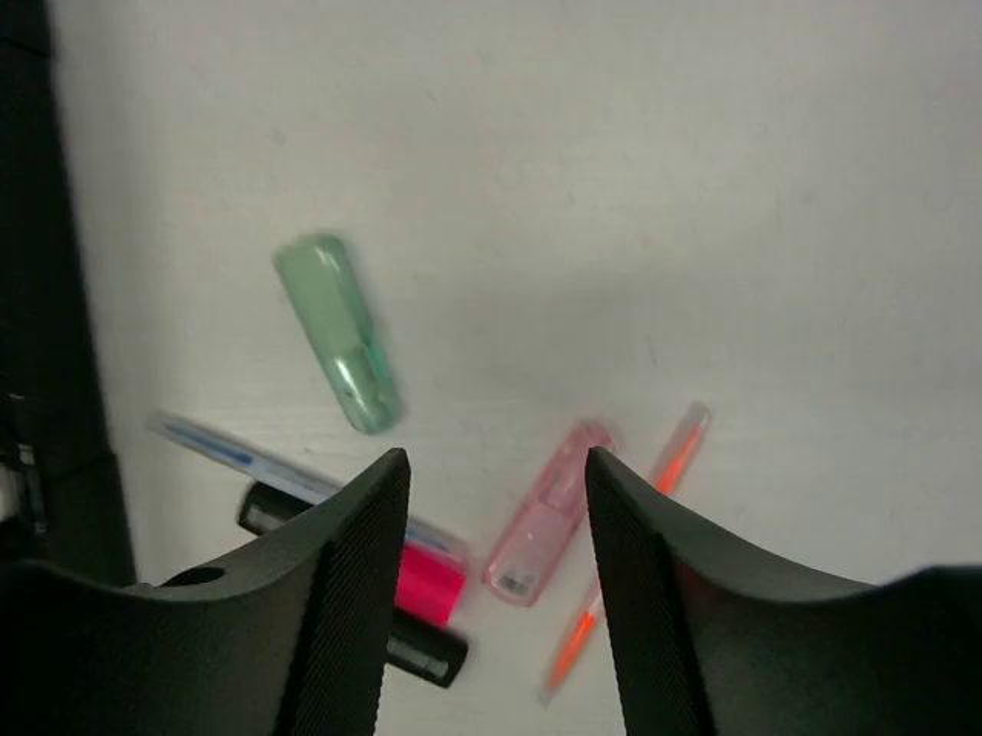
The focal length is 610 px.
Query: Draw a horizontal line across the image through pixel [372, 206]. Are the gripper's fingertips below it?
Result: Yes.
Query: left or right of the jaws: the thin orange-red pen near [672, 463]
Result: It's right for the thin orange-red pen near [672, 463].
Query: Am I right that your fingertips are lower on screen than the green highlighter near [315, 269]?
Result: Yes.
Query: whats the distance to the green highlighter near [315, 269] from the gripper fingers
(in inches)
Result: Estimated at 5 in.
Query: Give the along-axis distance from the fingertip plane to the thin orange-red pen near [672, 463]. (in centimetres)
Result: The thin orange-red pen near [672, 463] is 5 cm ahead.
